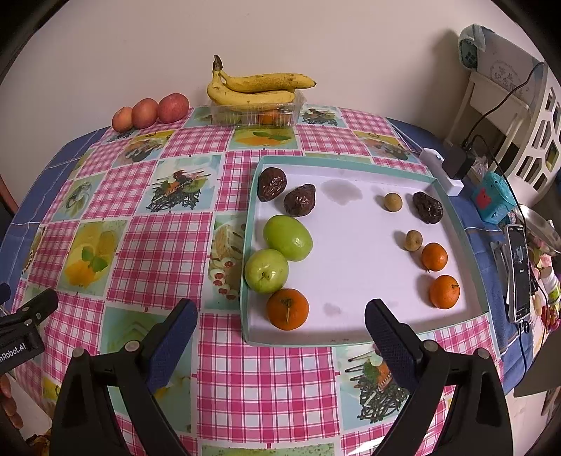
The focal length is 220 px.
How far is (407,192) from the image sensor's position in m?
0.284

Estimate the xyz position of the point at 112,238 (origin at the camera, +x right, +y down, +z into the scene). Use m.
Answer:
(-0.219, -0.003, 0.219)

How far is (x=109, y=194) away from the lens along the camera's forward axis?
26.4 centimetres

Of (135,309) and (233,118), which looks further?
(233,118)

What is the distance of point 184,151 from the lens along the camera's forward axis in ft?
1.021

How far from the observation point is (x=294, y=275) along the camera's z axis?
0.205 metres

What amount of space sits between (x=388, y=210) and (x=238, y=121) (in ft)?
0.980

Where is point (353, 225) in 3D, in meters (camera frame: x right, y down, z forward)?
(0.086, -0.018, 0.241)

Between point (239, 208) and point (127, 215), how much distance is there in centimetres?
16.2

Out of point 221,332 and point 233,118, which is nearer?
point 221,332

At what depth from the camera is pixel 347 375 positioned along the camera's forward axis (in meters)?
0.155

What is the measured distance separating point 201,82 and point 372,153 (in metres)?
0.428

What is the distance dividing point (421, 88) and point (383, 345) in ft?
2.104

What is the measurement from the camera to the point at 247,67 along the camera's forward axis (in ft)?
1.217

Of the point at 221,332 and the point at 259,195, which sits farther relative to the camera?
the point at 259,195

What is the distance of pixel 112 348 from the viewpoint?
0.147 m

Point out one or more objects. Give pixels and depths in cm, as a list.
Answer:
- tray [452, 214]: 23.9 cm

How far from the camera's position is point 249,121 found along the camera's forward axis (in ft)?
1.154
